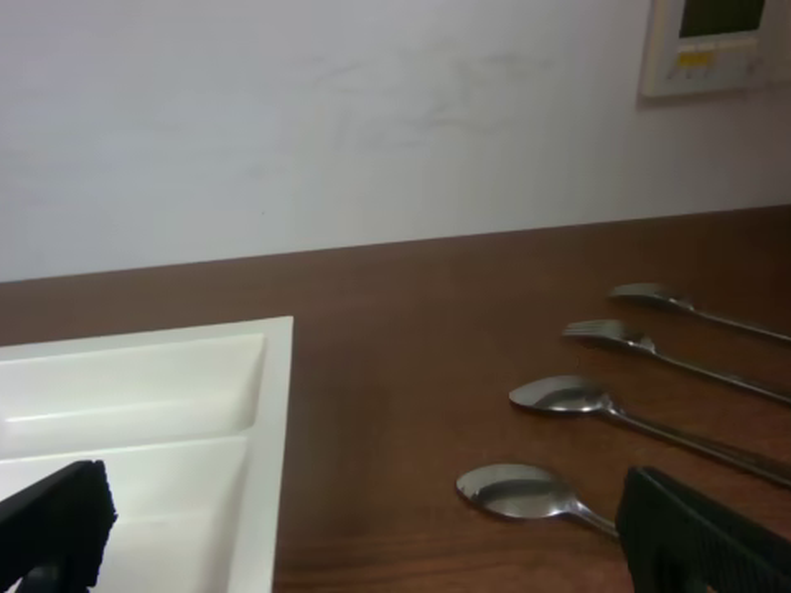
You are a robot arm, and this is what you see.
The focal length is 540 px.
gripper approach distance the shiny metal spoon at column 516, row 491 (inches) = 6.1
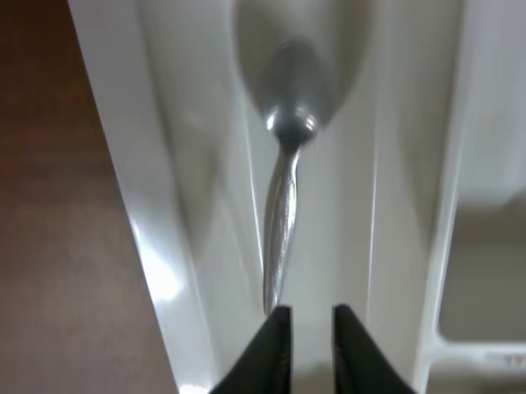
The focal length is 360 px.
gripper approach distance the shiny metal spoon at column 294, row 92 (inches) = 2.7
